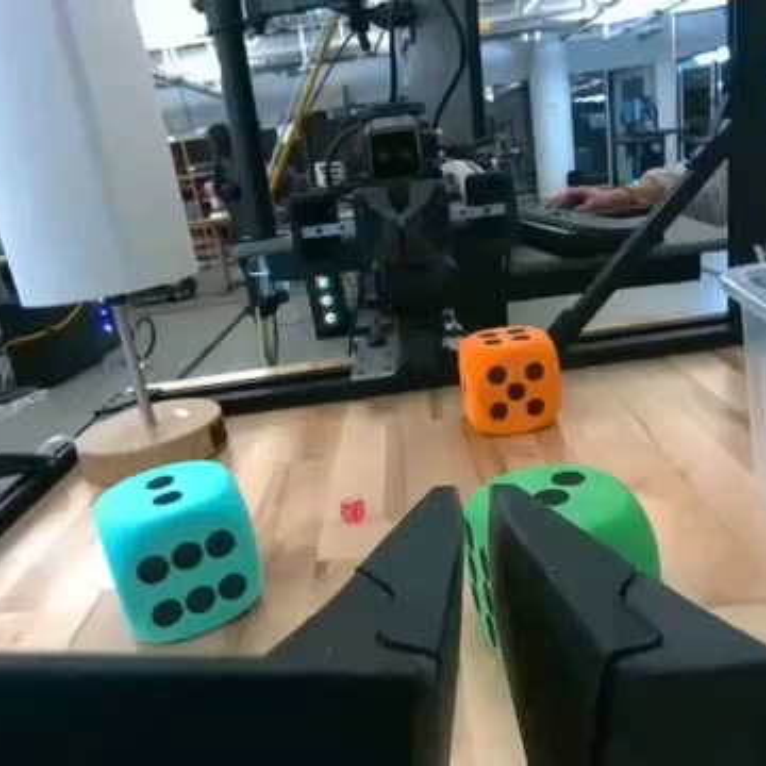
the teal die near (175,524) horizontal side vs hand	Left.
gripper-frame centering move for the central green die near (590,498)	Right by 73 millimeters and down by 107 millimeters.
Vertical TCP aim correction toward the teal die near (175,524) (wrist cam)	Down.
